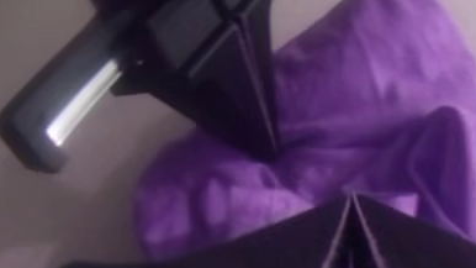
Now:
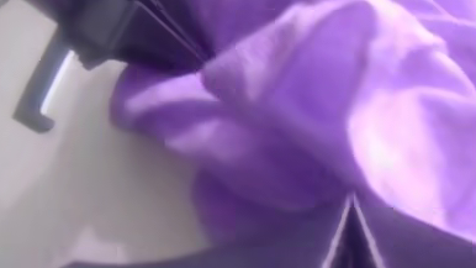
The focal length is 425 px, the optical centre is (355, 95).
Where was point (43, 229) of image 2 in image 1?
out of view
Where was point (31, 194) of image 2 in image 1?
out of view
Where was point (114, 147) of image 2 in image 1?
out of view
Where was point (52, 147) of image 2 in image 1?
out of view
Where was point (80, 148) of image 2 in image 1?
out of view
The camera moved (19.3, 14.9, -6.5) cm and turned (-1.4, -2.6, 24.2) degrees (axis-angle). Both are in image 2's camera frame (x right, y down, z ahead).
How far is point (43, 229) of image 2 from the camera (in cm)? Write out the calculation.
Same point in image 1: out of view, so can't triangulate
Depth by eye ≈ 27.3 cm
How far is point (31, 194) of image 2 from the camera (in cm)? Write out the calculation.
Same point in image 1: out of view, so can't triangulate
Depth by eye ≈ 28.7 cm
